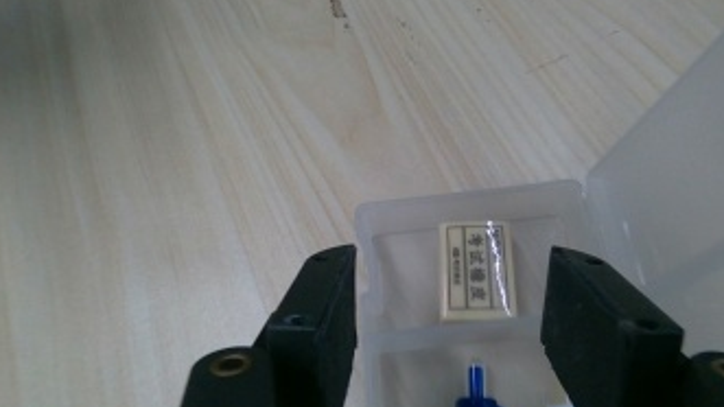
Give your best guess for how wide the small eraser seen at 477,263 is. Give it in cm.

About 2.2 cm, judging by the image.

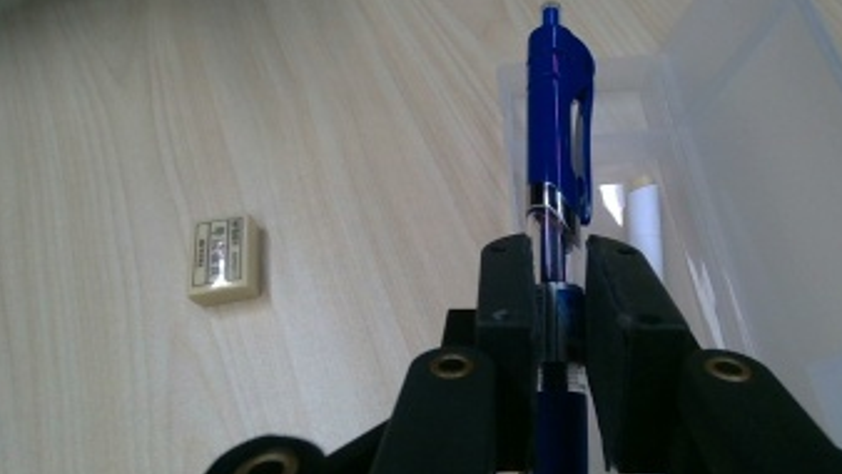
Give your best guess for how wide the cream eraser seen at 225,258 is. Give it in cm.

About 2.3 cm, judging by the image.

